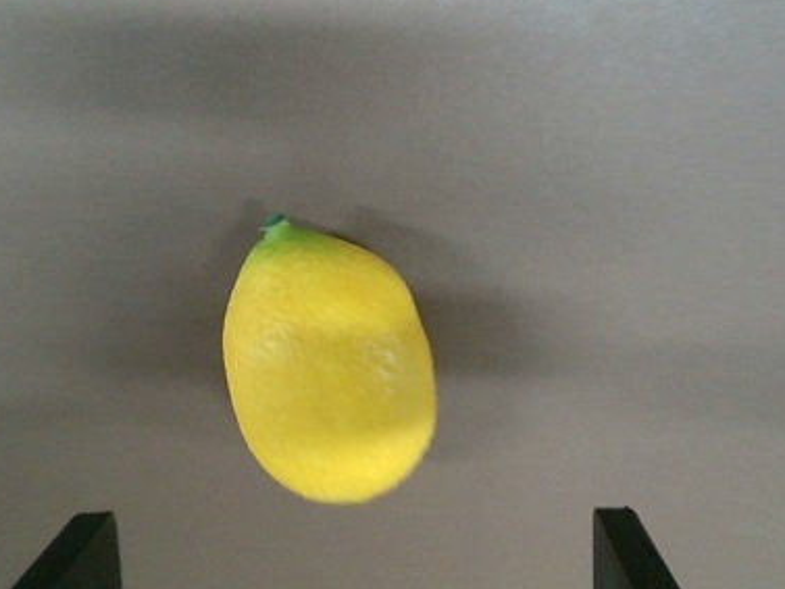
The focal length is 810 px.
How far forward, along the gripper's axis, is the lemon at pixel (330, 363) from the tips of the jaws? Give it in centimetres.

It's 6.0 cm.

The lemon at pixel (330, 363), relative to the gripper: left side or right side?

Left!

